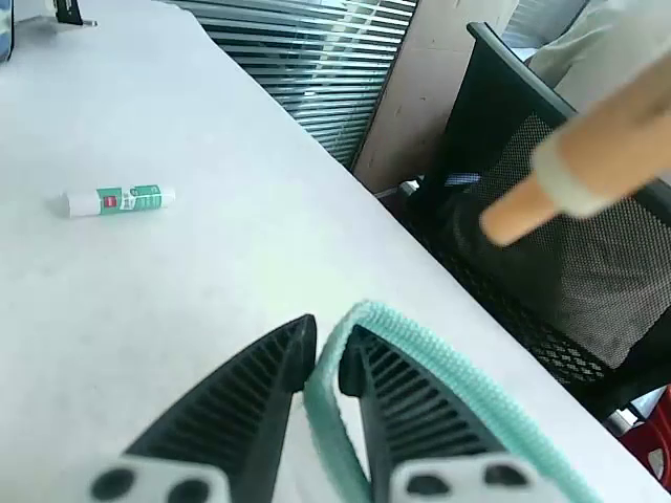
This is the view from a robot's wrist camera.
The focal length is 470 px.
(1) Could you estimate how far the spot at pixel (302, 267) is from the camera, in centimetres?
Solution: 32.0 cm
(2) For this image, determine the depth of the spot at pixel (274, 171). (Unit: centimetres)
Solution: 35.6 cm
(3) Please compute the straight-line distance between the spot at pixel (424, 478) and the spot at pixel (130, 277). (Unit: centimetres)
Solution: 23.6 cm
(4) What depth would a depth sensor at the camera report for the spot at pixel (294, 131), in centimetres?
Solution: 39.0 cm
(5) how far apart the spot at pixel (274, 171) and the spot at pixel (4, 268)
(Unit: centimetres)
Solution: 17.9 cm
